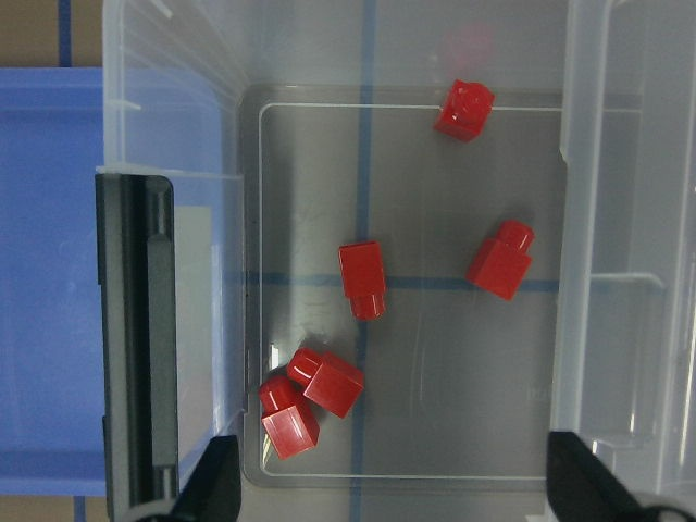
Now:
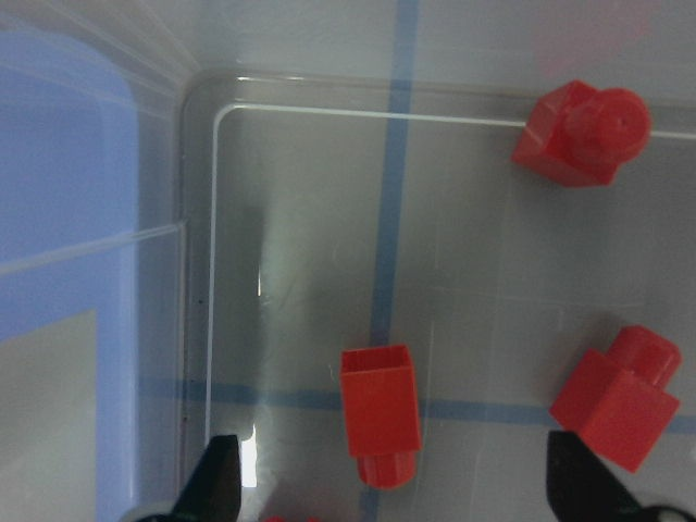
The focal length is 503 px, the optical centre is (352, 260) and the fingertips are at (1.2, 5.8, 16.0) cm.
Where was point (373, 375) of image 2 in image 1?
[356, 249]
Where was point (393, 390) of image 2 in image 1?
[367, 257]
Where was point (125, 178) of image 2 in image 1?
[216, 144]
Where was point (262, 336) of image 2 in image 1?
[292, 241]
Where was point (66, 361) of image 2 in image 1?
[198, 232]
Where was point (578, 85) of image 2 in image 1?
[459, 82]
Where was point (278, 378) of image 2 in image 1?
[303, 267]
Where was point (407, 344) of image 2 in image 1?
[377, 240]
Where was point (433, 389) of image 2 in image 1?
[394, 269]
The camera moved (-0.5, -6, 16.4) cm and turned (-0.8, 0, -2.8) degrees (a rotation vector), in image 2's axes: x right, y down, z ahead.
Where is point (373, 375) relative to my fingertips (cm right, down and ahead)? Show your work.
Same point in image 1: (356, 249)
Lens distortion: small
Without the rotation = (356, 249) rotated by (0.8, 0, 2.8) degrees = (357, 242)
Parallax in y = 242 - 375 = -133 px
Pixels from centre = 242 - 260 = -18 px
Depth = (focal length * move down - pixels from centre * move ahead) / parallax = (503 * (-6) - (-18) * 16.4) / (-133) = (-3018 - (-295.2)) / (-133) = -2722.8 / (-133) = 20.5 cm
Right of the camera = (x - centre x) * depth / focal length = (373 - 352) * 20.5 / 503 = 0.9 cm
Down from the camera = (y - centre y) * depth / focal length = (375 - 260) * 20.5 / 503 = 4.7 cm
From the fingertips = (right, down, depth) - fingertips = (0.9, 4.7, 20.5) - (1.2, 5.8, 16.0) = (-0.3, -1.1, 4.5) cm
Would closing now pinch that exact spot? no
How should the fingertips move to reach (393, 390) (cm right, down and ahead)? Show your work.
Same point in image 1: (367, 257)
Lens distortion: small
Without the rotation = (367, 257) rotated by (0.8, 0, 2.8) degrees = (367, 251)
Parallax in y = 251 - 390 = -139 px
Pixels from centre = 251 - 260 = -9 px
Depth = (focal length * move down - pixels from centre * move ahead) / parallax = (503 * (-6) - (-9) * 16.4) / (-139) = (-3018 - (-147.6)) / (-139) = -2870.4 / (-139) = 20.7 cm
Right of the camera = (x - centre x) * depth / focal length = (393 - 352) * 20.7 / 503 = 1.7 cm
Down from the camera = (y - centre y) * depth / focal length = (390 - 260) * 20.7 / 503 = 5.3 cm
From the fingertips = (right, down, depth) - fingertips = (1.7, 5.3, 20.7) - (1.2, 5.8, 16.0) = (0.5, -0.5, 4.7) cm
Would closing now pinch that exact spot? no
